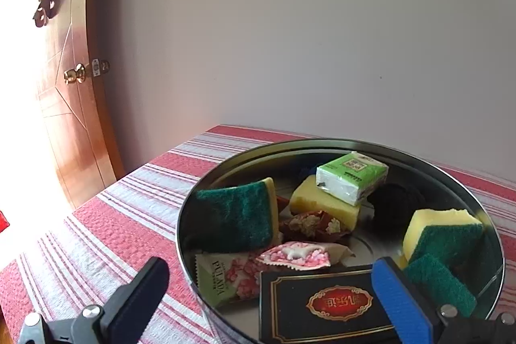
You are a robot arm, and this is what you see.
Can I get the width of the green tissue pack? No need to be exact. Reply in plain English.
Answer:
From the image, the width of the green tissue pack is estimated at 6 centimetres.
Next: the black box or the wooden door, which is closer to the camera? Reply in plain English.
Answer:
Comparing the black box with the wooden door, the nearer to the camera is the black box.
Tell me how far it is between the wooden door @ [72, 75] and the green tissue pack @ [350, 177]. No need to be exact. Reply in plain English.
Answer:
A string stretched from the wooden door to the green tissue pack would measure 76 centimetres.
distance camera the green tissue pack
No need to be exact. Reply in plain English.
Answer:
The green tissue pack sits 21 centimetres from the camera.
